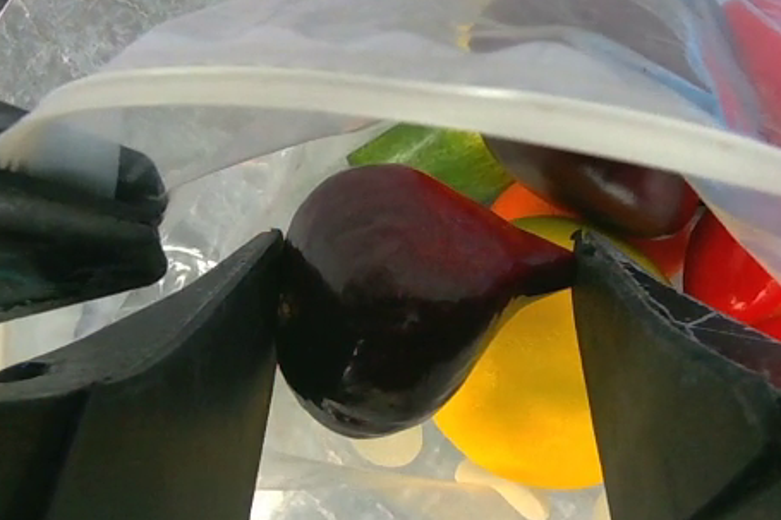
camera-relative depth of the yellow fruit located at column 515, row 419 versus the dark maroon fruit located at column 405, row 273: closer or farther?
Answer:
farther
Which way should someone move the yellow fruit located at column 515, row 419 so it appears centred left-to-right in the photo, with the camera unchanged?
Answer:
left
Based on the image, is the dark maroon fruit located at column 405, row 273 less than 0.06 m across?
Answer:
Yes
